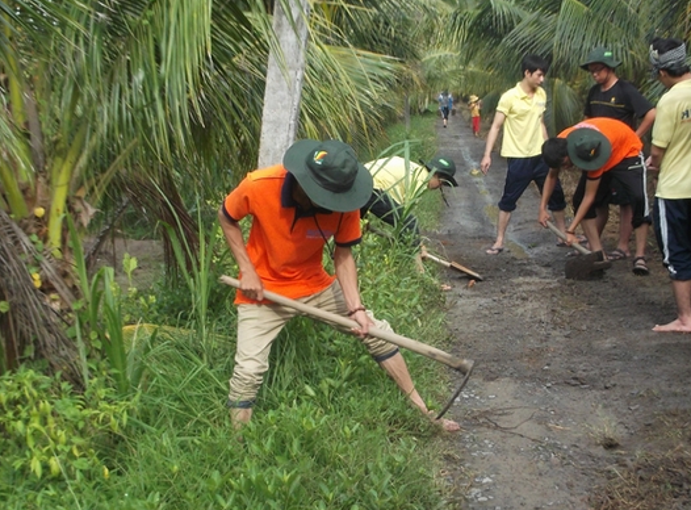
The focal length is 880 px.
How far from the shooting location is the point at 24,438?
3.99 meters

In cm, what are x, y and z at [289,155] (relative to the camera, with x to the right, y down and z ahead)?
(-25, -45, 402)

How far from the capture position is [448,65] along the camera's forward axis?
1620 inches

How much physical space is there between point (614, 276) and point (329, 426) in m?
4.41

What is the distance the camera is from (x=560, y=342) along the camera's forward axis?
6.08 m

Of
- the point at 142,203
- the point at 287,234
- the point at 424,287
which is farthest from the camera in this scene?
the point at 424,287

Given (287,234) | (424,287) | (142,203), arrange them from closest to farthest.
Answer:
(287,234)
(142,203)
(424,287)

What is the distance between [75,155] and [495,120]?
502 centimetres

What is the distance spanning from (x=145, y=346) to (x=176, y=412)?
580mm

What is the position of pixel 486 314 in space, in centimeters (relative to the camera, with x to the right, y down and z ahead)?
(110, 46, 683)

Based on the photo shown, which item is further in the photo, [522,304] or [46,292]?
[522,304]

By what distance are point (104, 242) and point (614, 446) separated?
10.4ft

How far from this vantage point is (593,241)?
26.0 feet

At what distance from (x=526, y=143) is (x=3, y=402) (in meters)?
5.92

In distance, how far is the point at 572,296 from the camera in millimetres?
7190

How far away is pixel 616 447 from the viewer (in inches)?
171

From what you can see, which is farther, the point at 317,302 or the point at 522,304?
the point at 522,304

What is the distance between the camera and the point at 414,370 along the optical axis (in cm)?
515

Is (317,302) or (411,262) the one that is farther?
(411,262)

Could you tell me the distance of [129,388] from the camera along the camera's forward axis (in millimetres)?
4334

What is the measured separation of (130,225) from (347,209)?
423 cm

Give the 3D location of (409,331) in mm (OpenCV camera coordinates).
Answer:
(412, 496, 5699)

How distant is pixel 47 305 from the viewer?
4.20 metres
